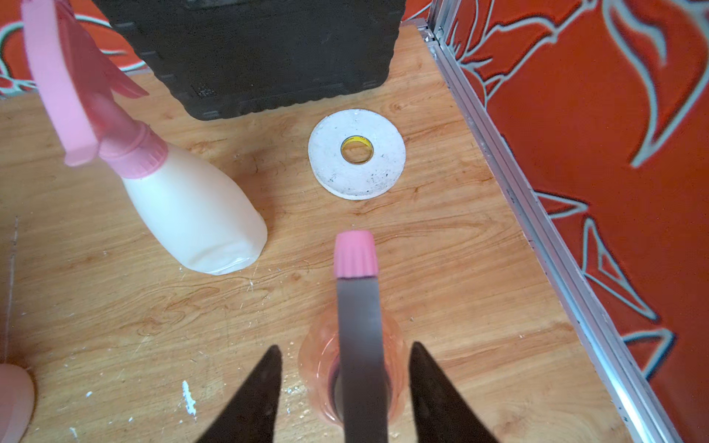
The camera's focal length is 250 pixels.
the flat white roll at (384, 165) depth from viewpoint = 30.5 centimeters.
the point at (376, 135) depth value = 32.1 centimeters.
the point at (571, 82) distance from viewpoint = 26.8 centimeters.
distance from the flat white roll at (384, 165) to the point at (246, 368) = 24.9 centimeters.
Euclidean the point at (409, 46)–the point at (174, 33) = 32.5 centimeters.
